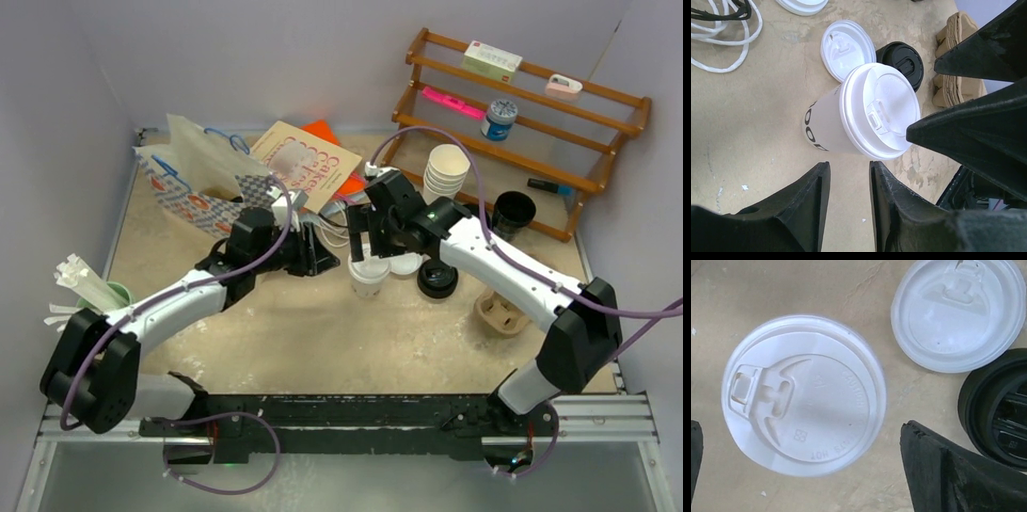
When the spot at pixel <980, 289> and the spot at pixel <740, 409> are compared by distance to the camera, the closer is the spot at pixel <740, 409>.
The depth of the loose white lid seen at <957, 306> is 11.0 inches.
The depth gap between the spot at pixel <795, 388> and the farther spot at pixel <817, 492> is 6.0 inches.
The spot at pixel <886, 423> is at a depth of 12.2 inches.
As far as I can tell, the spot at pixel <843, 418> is 7.2 inches from the camera.
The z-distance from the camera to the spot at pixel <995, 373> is 10.9 inches.
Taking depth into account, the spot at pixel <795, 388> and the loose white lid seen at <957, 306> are 6.2 inches apart.
